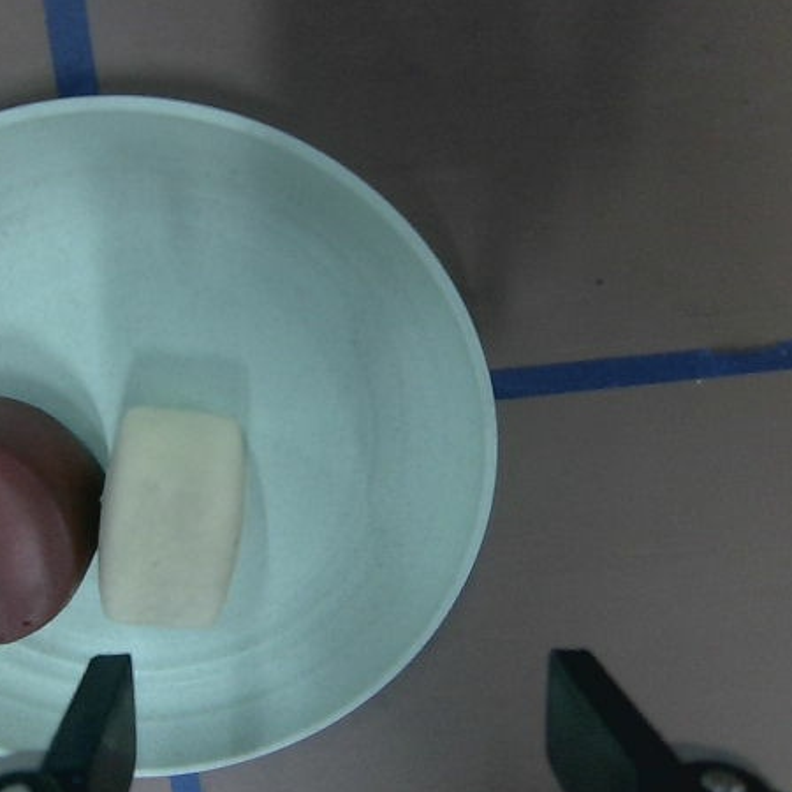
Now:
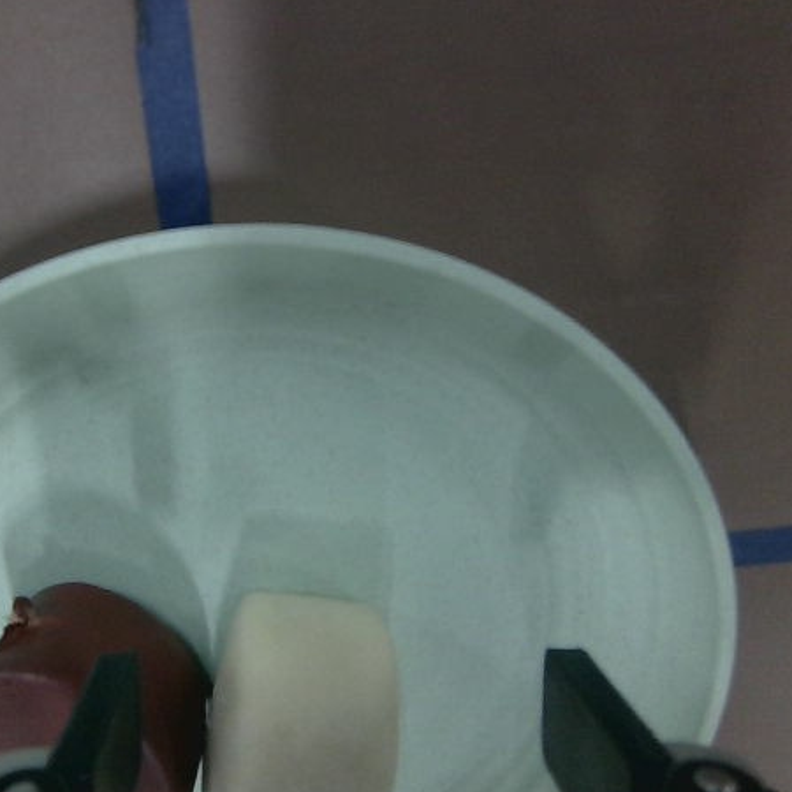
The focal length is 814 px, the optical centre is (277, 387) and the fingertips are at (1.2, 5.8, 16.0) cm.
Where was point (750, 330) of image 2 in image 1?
[508, 204]
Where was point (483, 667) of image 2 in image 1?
[324, 478]
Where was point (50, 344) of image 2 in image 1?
out of view
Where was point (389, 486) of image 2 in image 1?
[243, 324]
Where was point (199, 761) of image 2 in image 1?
[95, 530]
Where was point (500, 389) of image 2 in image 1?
[322, 245]
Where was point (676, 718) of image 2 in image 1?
[466, 505]
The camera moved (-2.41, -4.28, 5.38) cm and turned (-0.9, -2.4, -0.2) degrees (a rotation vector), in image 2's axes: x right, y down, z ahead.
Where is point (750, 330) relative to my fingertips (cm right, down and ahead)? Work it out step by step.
Same point in image 1: (508, 204)
Lens distortion: small
Corrected for the turn = (508, 204) rotated by (0.9, 2.4, 0.2) degrees = (547, 189)
Shift in x = 547 - 750 = -203 px
Pixels from centre = 547 - 277 = 270 px
Depth = (focal length * move right - pixels from centre * move ahead) / shift = (814 * (-2.41) - 270 * 5.38) / (-203) = (-1961.74 - 1452.6) / (-203) = -3414.34 / (-203) = 16.8 cm
Right of the camera = (x - centre x) * depth / focal length = (750 - 277) * 16.8 / 814 = 9.8 cm
Down from the camera = (y - centre y) * depth / focal length = (330 - 387) * 16.8 / 814 = -1.2 cm
From the fingertips = (right, down, depth) - fingertips = (9.8, -1.2, 16.8) - (1.2, 5.8, 16.0) = (8.6, -7.0, 0.8) cm
Between the fingers? no
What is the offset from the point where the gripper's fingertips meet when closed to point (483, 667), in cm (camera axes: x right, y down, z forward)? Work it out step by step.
Same point in image 1: (324, 478)
Lens distortion: small
Corrected for the turn = (324, 478) rotated by (0.9, 2.4, 0.2) degrees = (358, 466)
Shift in y = 466 - 667 = -201 px
Pixels from centre = 466 - 387 = 79 px
Depth = (focal length * move down - pixels from centre * move ahead) / shift = (814 * (-4.28) - 79 * 5.38) / (-201) = (-3483.92 - 425.02) / (-201) = -3908.94 / (-201) = 19.4 cm
Right of the camera = (x - centre x) * depth / focal length = (483 - 277) * 19.4 / 814 = 4.9 cm
Down from the camera = (y - centre y) * depth / focal length = (667 - 387) * 19.4 / 814 = 6.7 cm
From the fingertips = (right, down, depth) - fingertips = (4.9, 6.7, 19.4) - (1.2, 5.8, 16.0) = (3.7, 0.9, 3.4) cm
Between the fingers? no
